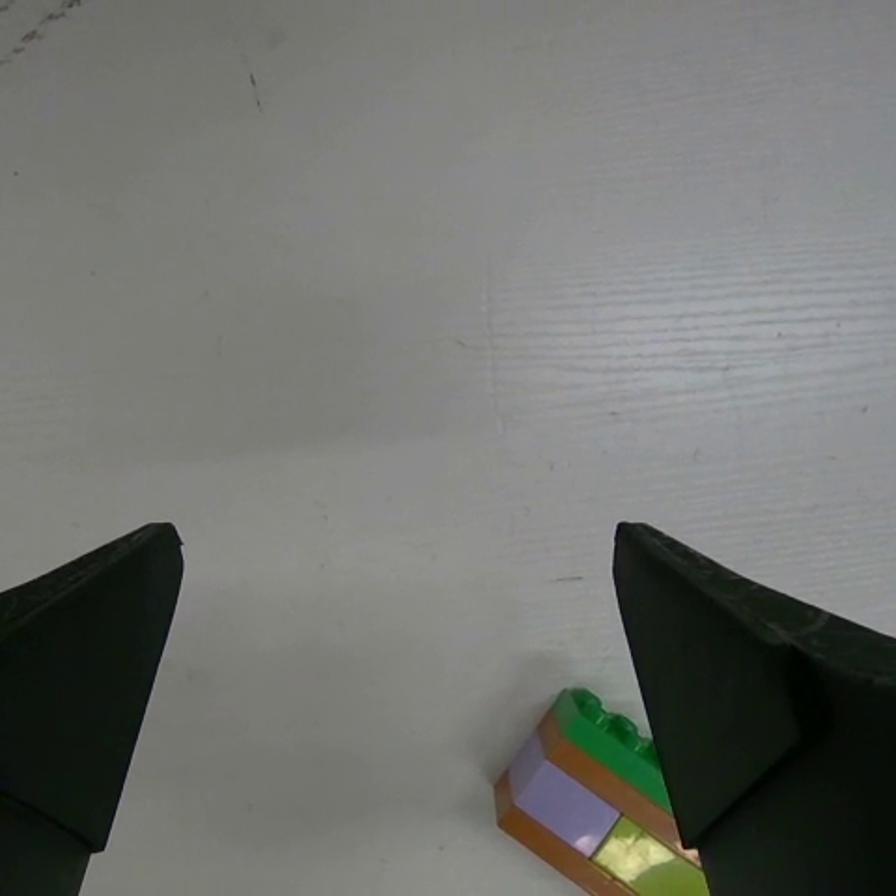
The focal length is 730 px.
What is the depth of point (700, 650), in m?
0.104
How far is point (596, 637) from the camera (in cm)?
27.8
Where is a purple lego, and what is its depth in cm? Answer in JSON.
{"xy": [560, 803], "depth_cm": 24.8}
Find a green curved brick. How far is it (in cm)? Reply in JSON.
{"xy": [607, 736], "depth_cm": 24.8}
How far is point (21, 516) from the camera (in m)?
0.292
